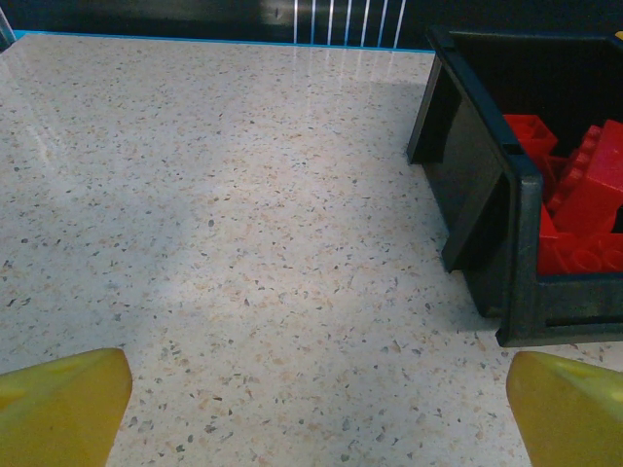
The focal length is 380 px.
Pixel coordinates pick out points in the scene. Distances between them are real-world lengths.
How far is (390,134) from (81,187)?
0.706ft

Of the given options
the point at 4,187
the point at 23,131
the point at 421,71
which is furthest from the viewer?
the point at 421,71

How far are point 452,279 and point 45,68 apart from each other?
1.223 feet

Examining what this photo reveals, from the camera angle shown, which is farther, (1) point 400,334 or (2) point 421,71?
(2) point 421,71

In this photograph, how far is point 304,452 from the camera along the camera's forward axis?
144 mm

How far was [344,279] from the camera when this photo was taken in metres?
0.198

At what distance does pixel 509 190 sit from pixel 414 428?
104mm

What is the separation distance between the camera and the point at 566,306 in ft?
0.483

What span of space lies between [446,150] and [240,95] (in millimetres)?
178

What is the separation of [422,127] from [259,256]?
0.130m

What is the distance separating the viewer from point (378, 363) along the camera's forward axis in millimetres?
169

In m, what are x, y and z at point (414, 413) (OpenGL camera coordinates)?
(0.042, -0.075, -0.155)

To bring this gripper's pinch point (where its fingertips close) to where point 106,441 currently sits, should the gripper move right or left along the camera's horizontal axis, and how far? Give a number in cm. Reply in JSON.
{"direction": "left", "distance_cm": 4.8}

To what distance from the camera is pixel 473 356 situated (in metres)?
0.173

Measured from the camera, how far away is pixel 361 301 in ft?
0.622

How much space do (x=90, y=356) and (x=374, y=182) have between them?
0.651 feet

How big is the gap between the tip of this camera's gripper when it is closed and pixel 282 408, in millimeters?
73

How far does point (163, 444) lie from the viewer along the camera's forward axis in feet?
0.470

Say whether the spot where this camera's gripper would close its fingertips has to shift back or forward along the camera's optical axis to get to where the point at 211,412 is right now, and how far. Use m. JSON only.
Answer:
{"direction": "forward", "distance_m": 0.059}

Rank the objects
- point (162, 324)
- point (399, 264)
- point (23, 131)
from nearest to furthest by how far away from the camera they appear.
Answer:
point (162, 324)
point (399, 264)
point (23, 131)

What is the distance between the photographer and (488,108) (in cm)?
16.7

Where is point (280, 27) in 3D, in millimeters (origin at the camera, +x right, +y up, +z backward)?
(-33, 221, -406)

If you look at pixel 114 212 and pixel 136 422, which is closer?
pixel 136 422

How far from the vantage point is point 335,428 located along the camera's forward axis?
15.0 cm

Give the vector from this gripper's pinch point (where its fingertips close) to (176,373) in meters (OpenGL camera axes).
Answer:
(-0.059, -0.026, -0.068)

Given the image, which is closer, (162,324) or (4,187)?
(162,324)

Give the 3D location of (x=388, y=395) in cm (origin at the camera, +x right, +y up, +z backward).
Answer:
(3.3, -6.9, -16.0)
